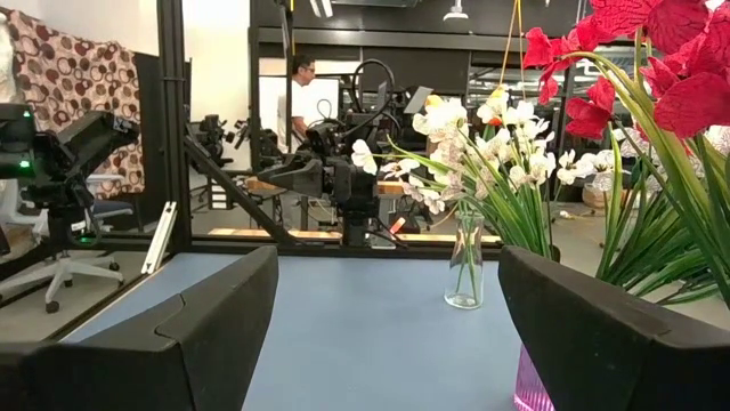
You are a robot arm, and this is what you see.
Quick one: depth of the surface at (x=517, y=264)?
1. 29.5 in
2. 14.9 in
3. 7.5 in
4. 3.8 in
4
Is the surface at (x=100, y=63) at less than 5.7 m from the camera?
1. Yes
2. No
1
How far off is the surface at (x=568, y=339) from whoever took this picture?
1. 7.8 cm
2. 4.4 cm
1
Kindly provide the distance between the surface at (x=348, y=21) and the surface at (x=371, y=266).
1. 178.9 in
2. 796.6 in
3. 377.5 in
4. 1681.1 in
1
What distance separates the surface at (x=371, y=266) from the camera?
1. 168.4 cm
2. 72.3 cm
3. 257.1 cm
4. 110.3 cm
2
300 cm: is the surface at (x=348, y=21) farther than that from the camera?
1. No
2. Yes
2
